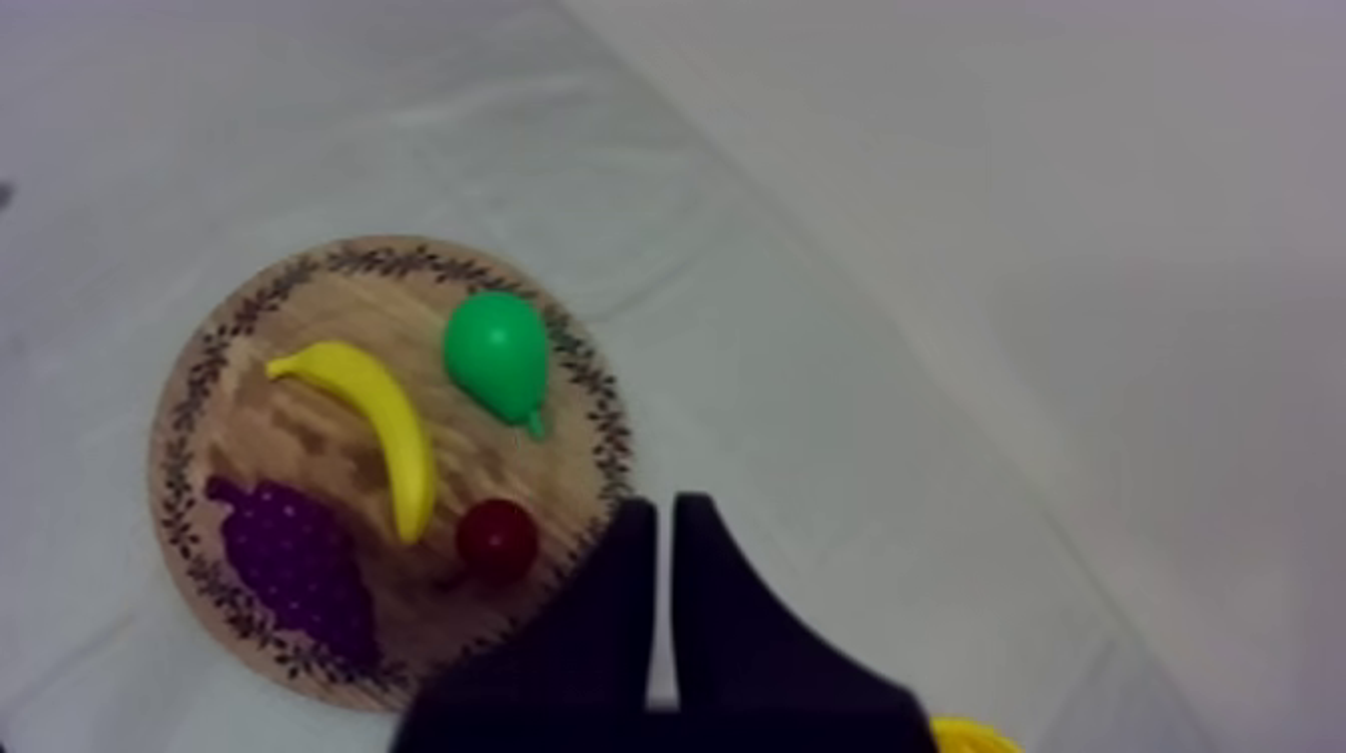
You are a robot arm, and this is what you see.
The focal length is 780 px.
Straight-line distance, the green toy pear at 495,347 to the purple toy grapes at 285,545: 16 cm.
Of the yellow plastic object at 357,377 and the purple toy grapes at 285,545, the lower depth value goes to the purple toy grapes.
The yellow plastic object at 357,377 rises 4 cm from the table.
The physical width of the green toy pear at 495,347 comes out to 6 cm.
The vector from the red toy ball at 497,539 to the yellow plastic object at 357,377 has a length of 13 cm.
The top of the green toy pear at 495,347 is 6 cm above the table.
